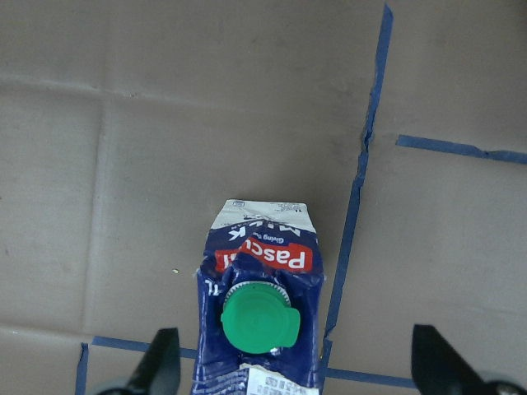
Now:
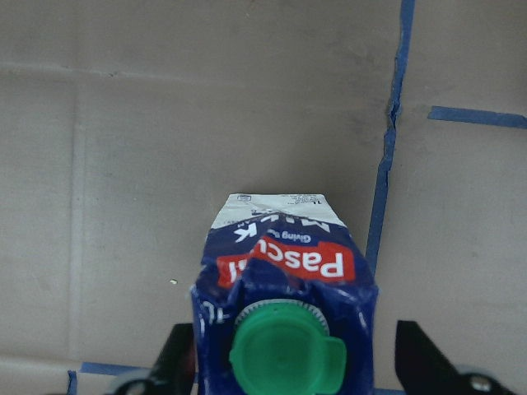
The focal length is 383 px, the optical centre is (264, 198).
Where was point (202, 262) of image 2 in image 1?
[204, 254]
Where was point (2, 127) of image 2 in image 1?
[38, 134]
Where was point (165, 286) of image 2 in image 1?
[168, 274]
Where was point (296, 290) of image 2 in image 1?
[269, 275]
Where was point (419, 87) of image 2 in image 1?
[389, 118]
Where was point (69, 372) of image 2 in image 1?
[82, 344]
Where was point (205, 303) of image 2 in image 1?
[206, 280]
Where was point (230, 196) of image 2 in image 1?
[227, 201]
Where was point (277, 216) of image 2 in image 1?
[261, 222]
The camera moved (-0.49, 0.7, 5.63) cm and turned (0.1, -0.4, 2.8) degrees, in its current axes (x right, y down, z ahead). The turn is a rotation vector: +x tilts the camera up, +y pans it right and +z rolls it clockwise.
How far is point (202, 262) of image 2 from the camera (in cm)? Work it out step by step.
In image 1: (204, 254)
Lens distortion: small
Corrected for the turn = (204, 254) rotated by (-0.1, 0.4, -2.8) degrees = (210, 257)
Shift in x = 210 - 202 = 8 px, too small to triangulate
Estimated depth ≈ 14.9 cm
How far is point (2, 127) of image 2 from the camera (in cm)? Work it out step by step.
In image 1: (38, 134)
Lens distortion: small
Corrected for the turn = (38, 134) rotated by (-0.1, 0.4, -2.8) degrees = (39, 146)
Shift in x = 39 - 2 = 37 px
Pixels from centre = 39 - 264 = -225 px
Depth = (focal length × move right - pixels from centre × move ahead) / shift = (383 × (-0.49) - (-225) × 5.63) / 37 = (-187.67 - (-1266.75)) / 37 = 1079.08 / 37 = 29.2 cm
